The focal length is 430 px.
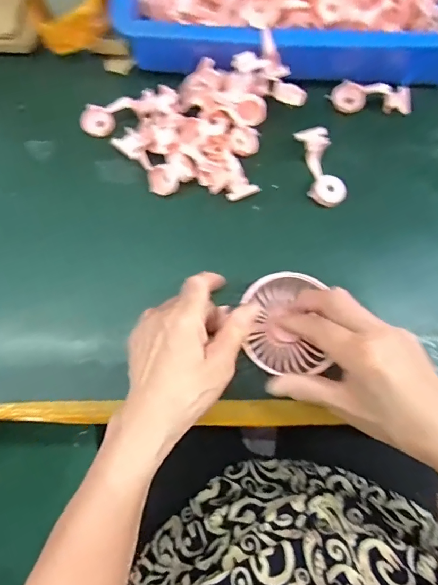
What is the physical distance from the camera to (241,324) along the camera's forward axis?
344 mm

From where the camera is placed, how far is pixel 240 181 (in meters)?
0.41

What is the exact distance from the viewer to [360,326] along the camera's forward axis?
329 millimetres

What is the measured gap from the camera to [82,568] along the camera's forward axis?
0.29 meters

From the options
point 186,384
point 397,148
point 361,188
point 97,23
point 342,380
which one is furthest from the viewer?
point 361,188

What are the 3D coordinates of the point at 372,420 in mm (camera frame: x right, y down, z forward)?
(110, 91, 320)

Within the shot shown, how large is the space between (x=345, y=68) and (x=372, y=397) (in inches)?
13.88

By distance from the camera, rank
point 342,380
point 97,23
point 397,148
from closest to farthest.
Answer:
point 342,380
point 97,23
point 397,148

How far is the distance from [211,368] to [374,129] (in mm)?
342

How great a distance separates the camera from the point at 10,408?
363 mm

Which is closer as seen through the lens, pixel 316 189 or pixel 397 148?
pixel 316 189

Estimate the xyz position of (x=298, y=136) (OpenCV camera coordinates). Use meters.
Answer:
(0.078, -0.156, 0.421)

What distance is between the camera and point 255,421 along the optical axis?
1.235 ft

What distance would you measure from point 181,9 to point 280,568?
0.50 m

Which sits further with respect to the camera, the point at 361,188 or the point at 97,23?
the point at 361,188

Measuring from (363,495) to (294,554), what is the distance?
14.9 centimetres

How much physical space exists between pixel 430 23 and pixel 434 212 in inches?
7.48

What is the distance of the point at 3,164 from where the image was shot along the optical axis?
1.739ft

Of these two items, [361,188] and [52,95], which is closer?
[52,95]

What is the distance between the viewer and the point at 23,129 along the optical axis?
19.95 inches

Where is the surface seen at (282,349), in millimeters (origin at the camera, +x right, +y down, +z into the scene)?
(56, 50, 391)

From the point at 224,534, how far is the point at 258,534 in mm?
46

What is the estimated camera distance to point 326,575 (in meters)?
0.33
